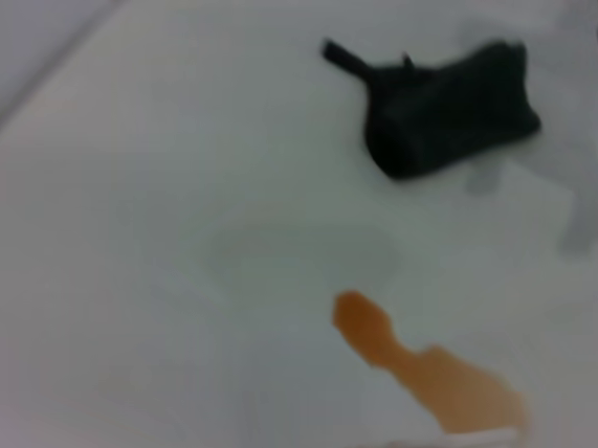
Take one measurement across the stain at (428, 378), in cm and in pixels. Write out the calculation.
Actual size ≈ 9.4 cm
Edges: (333, 321), (508, 426)
Size in pixels = √((508 - 333)² + (426 - 321)²) = 204 px
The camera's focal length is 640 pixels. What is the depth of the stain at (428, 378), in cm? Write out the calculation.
Distance from the camera = focal length × actual size / size in pixels = 640 × 9.4 / 204 = 29.5 cm
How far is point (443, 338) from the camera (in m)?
0.320
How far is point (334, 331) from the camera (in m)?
0.321
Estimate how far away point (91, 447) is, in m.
0.280
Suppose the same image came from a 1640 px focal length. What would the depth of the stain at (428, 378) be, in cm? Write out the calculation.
Distance from the camera = focal length × actual size / size in pixels = 1640 × 9.4 / 204 = 75.6 cm
